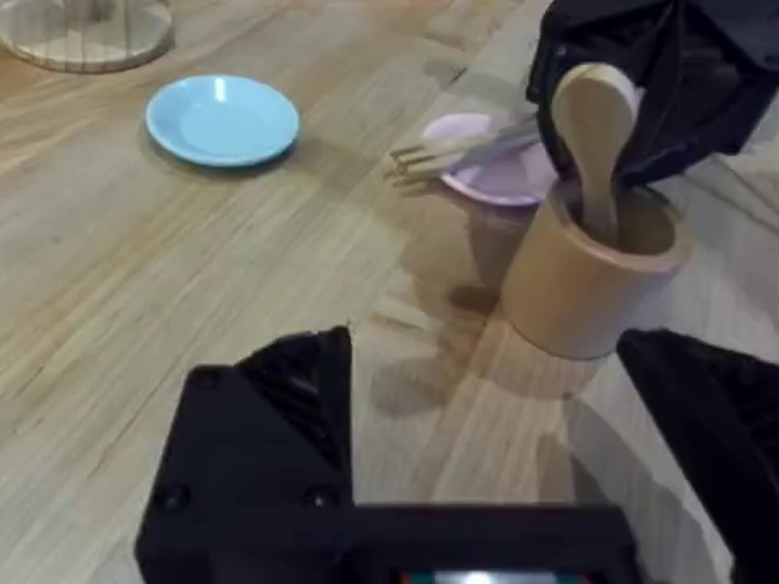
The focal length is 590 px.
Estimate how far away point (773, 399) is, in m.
0.162
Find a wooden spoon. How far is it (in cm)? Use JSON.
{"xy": [593, 99], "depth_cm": 19.4}
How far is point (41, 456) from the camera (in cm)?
19.5
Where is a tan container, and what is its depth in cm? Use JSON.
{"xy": [578, 284], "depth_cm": 22.7}
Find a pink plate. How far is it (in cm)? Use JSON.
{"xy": [507, 184], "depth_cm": 32.0}
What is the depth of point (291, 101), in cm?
35.2
